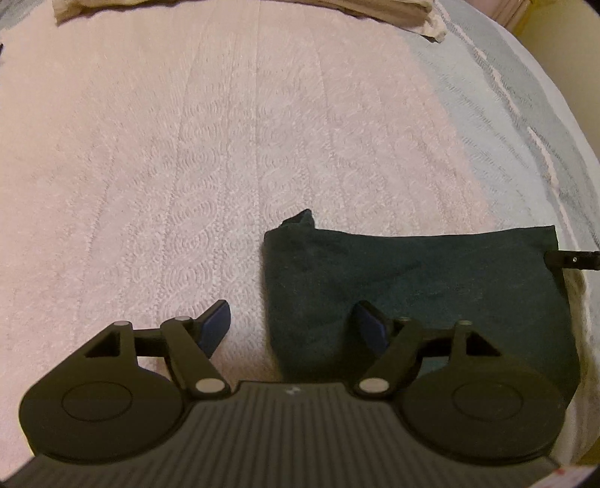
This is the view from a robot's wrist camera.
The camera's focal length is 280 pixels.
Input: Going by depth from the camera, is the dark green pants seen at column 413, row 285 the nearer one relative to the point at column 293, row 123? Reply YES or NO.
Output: YES.
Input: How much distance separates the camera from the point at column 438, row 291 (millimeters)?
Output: 167 mm.
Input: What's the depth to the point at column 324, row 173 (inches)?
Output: 7.7 in.
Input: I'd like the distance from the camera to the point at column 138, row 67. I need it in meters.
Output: 0.188 m.
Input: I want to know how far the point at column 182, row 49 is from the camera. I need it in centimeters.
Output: 20.6 cm.
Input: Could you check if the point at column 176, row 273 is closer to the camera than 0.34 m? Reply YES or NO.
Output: YES.
